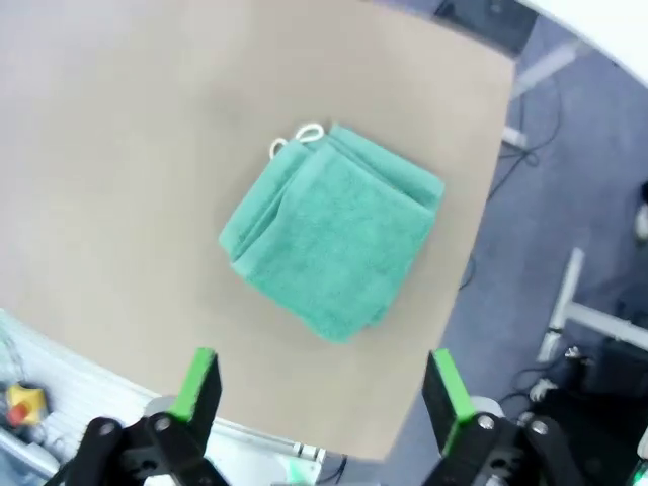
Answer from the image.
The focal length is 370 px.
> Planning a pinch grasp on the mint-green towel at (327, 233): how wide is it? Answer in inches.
7.9 in
